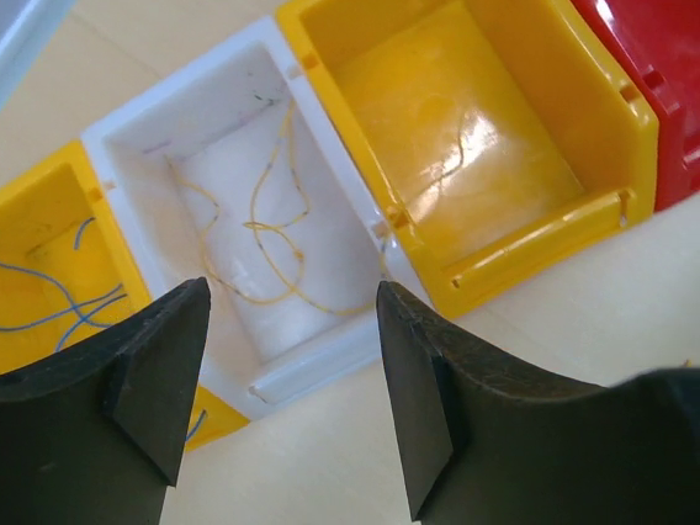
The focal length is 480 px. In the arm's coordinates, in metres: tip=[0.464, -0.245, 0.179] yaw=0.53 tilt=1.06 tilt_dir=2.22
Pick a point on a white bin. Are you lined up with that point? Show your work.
White bin: at (192, 142)
Where the gripper would land if it went straight down: (355, 300)
Gap right in the picture ≈ -0.097 m
Gap up in the picture ≈ 0.100 m
Picture right, in the arm's axes = (cos(yaw), sin(yaw)) = (cos(0.53), sin(0.53)) = (0.863, 0.506)
Picture up, in the arm's axes = (-sin(yaw), cos(yaw)) = (-0.506, 0.863)
Move = gap right · picture right + gap up · picture up = -0.097 · (0.863, 0.506) + 0.100 · (-0.506, 0.863) = (-0.134, 0.037) m
New position = tip + move = (0.464, -0.245) + (-0.134, 0.037) = (0.330, -0.208) m
Length of the move = √((-0.134)² + 0.037²) = 0.139 m
Lined up (within 0.02 m)? 0.139 ≥ 0.02, so no
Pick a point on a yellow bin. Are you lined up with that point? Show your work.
Yellow bin: at (499, 137)
Where the gripper would land if it went straight down: (355, 300)
Gap right in the picture ≈ 0.090 m
Gap up in the picture ≈ 0.096 m
Picture right, in the arm's axes = (cos(yaw), sin(yaw)) = (cos(0.53), sin(0.53)) = (0.863, 0.506)
Picture up, in the arm's axes = (-sin(yaw), cos(yaw)) = (-0.506, 0.863)
Move = gap right · picture right + gap up · picture up = 0.090 · (0.863, 0.506) + 0.096 · (-0.506, 0.863) = (0.029, 0.128) m
New position = tip + move = (0.464, -0.245) + (0.029, 0.128) = (0.493, -0.117) m
Length of the move = √(0.029² + 0.128²) = 0.131 m
Lined up (within 0.02 m)? 0.131 ≥ 0.02, so no
